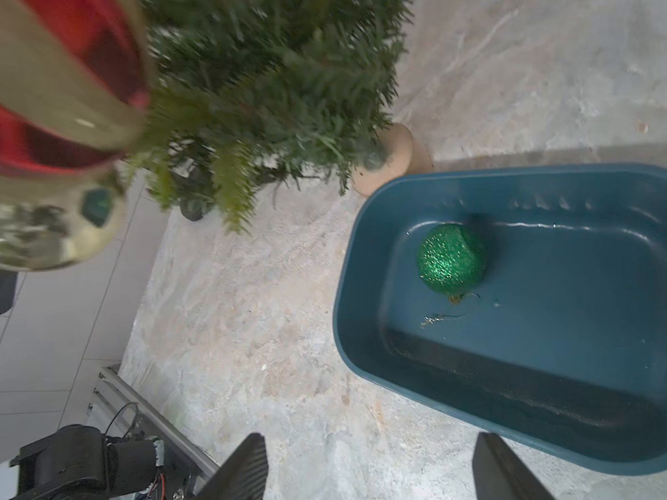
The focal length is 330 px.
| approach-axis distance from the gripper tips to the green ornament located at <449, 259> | 7in |
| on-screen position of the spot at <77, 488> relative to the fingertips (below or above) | below |
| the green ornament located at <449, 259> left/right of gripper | right |
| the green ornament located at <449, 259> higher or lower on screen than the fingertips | higher |
